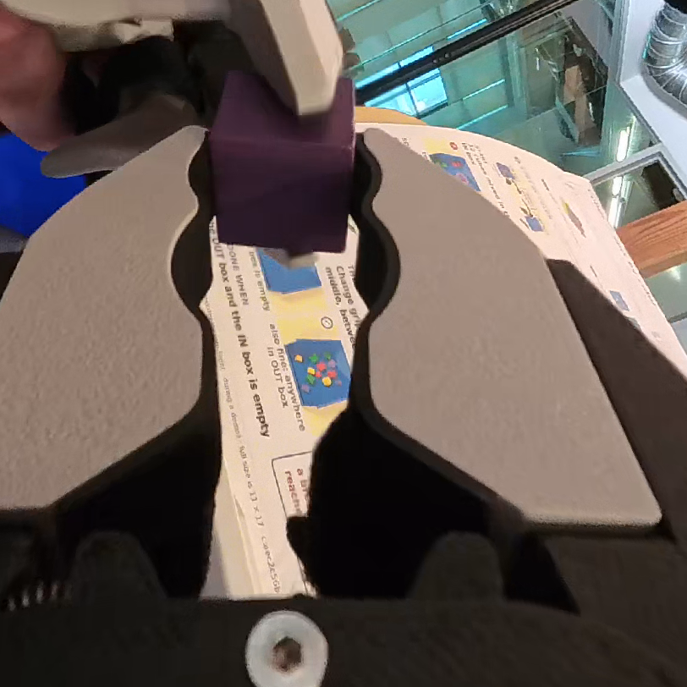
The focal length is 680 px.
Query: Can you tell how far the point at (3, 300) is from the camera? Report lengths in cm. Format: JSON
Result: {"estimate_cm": 8.4}
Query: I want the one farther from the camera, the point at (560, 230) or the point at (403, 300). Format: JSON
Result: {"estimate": "point at (560, 230)"}
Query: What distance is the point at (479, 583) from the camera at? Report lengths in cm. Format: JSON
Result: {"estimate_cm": 6.5}
